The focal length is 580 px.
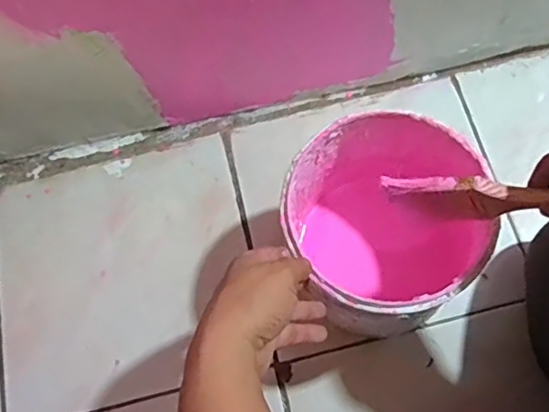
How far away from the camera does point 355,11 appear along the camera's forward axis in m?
0.589

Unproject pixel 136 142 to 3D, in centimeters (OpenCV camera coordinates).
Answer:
(-17.2, -8.0, 73.1)

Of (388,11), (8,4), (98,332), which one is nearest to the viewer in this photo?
(8,4)

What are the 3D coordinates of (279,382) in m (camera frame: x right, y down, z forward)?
(0.005, 0.187, 0.614)

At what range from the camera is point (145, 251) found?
0.677 meters

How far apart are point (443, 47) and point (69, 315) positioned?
52.8 centimetres

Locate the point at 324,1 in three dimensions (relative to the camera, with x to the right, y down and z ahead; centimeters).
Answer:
(4.9, -20.0, 56.5)

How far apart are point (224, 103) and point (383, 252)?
0.883ft

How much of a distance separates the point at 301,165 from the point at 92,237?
11.95 inches

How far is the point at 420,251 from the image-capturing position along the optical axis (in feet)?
1.973

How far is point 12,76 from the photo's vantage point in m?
0.589

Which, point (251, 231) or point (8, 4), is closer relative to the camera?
point (8, 4)

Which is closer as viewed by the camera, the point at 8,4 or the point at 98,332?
the point at 8,4

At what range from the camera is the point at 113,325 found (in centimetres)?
65.2

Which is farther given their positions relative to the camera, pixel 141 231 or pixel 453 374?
pixel 141 231

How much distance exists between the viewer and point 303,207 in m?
0.582

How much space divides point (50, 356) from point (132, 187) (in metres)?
0.211

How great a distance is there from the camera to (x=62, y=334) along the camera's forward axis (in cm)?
65.1

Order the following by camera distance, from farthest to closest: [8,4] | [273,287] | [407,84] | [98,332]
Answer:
[407,84] → [98,332] → [8,4] → [273,287]

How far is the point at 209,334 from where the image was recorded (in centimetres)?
33.7

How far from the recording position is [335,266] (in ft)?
2.042

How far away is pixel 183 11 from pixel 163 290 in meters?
0.302

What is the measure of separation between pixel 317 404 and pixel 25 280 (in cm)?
35.8
